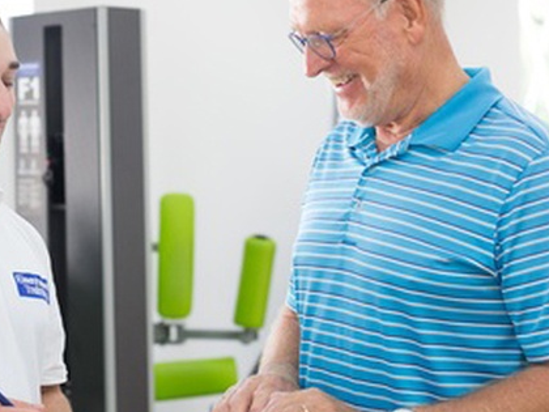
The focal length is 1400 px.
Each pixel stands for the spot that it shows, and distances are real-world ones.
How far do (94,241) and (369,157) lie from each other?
2193 mm

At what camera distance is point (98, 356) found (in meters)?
4.18

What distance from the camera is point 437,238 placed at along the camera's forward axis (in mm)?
1887

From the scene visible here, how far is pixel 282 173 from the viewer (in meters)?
6.07

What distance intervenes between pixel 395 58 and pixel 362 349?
412mm

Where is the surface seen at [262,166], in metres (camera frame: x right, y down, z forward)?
(-0.05, -0.17, 5.97)

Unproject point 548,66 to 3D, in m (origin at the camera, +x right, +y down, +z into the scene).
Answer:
(1.53, -0.79, 7.95)

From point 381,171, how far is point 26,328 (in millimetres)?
601

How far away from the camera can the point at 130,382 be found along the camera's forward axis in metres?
4.22

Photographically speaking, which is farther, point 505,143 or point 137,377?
point 137,377

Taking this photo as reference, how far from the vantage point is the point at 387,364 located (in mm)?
1941

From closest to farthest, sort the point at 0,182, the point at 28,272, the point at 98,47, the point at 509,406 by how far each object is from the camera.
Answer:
the point at 509,406 < the point at 28,272 < the point at 98,47 < the point at 0,182

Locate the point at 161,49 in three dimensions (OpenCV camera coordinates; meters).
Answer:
(-0.45, -0.63, 5.56)

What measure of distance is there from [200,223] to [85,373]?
1594 millimetres

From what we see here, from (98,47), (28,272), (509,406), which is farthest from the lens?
(98,47)

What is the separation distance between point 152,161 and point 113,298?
4.75 feet

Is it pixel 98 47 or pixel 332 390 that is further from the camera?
pixel 98 47

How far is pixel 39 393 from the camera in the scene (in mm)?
2231

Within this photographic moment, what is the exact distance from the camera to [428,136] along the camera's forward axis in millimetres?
1962

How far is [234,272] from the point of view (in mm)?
5884

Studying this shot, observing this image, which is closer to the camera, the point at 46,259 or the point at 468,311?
the point at 468,311

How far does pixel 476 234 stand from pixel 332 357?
0.31 meters

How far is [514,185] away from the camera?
185cm
